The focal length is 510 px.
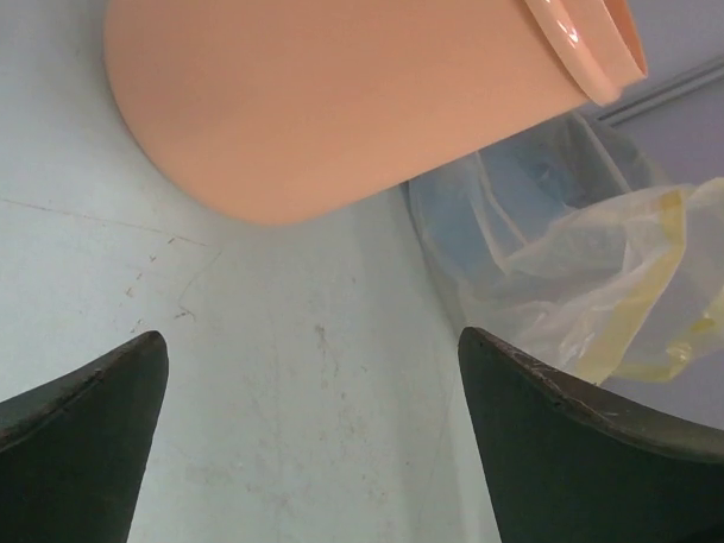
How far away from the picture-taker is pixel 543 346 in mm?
453

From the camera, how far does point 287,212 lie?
335mm

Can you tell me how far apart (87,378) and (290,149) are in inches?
7.58

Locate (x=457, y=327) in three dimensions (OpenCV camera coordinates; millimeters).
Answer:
(101, 60, 561)

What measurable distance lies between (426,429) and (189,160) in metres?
0.317

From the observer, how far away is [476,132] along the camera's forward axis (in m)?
0.263

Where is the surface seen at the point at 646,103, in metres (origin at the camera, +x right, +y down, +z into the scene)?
(0.483, -0.286, 0.919)

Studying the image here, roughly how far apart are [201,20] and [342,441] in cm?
29.0

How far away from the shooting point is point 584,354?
1.409 feet

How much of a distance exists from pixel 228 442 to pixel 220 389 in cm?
3.2

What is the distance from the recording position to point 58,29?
286 millimetres

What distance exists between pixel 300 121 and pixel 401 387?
0.913 feet

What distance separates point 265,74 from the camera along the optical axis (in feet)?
0.776

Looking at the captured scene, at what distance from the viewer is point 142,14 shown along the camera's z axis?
257mm

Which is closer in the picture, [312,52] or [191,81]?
[312,52]

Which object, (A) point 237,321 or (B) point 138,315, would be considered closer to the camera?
(B) point 138,315

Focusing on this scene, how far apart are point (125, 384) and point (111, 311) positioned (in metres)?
0.171

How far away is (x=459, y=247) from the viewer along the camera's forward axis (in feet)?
1.722

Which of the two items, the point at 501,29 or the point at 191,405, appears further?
the point at 191,405

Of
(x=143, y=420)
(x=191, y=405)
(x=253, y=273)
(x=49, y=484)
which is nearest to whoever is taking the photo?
(x=49, y=484)

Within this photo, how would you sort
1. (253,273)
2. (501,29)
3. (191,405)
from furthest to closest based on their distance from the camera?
1. (253,273)
2. (191,405)
3. (501,29)

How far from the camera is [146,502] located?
25.0 cm

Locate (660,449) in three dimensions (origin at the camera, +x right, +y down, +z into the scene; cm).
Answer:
(3.7, 2.2, 6.7)
